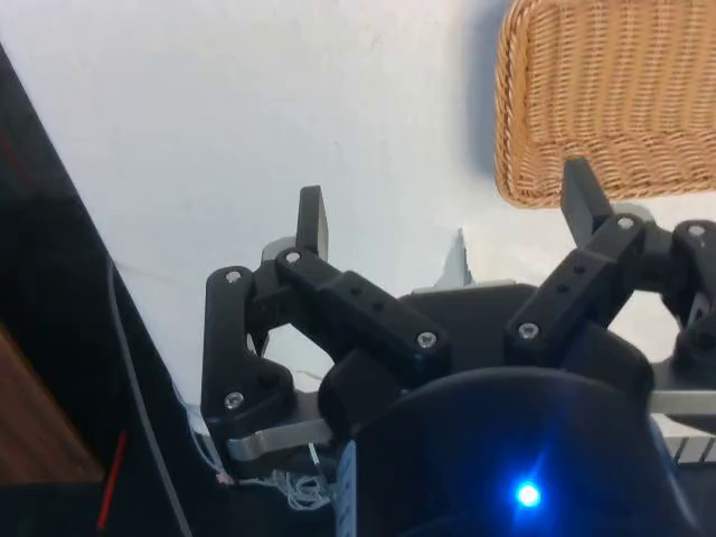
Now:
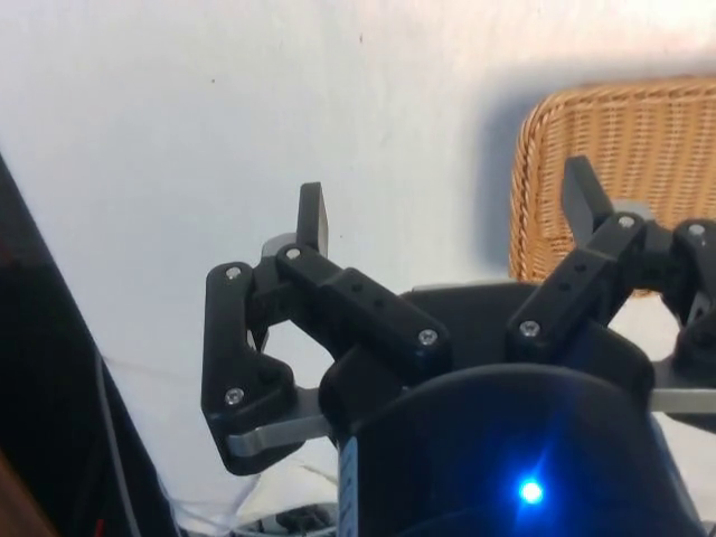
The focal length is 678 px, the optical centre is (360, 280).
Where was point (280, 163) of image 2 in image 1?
[274, 65]
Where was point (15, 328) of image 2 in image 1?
[41, 256]
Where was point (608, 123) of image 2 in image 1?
[593, 22]
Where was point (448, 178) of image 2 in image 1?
[438, 81]
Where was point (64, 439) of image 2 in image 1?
[90, 363]
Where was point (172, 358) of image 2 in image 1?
[180, 264]
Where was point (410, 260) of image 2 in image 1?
[403, 166]
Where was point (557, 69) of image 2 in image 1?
out of view
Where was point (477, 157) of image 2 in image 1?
[466, 59]
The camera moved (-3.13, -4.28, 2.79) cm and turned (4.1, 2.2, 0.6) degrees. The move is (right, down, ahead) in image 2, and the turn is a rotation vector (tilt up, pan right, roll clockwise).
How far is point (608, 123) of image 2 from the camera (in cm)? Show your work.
Same point in image 1: (593, 22)
Lens distortion: small
With the camera's turn undone = (593, 22) rotated by (-4.1, -2.2, -0.6) degrees = (557, 77)
Shift in x = 557 − 608 = -51 px
Pixels from centre = 557 − 360 = 197 px
Depth = (focal length × move right − pixels from centre × move ahead) ÷ shift = (678 × (-3.13) − 197 × 2.79) ÷ (-51) = (-2122.14 − 549.63) ÷ (-51) = -2671.77 ÷ (-51) = 52.4 cm
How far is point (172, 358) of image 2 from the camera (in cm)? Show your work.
Same point in image 1: (180, 264)
Lens distortion: small
With the camera's turn undone = (180, 264) rotated by (-4.1, -2.2, -0.6) degrees = (152, 315)
Shift in y = 315 − 358 = -43 px
Pixels from centre = 315 − 280 = 35 px
Depth = (focal length × move down − pixels from centre × move ahead) ÷ shift = (678 × (-4.28) − 35 × 2.79) ÷ (-43) = (-2901.84 − 97.65) ÷ (-43) = -2999.49 ÷ (-43) = 69.8 cm
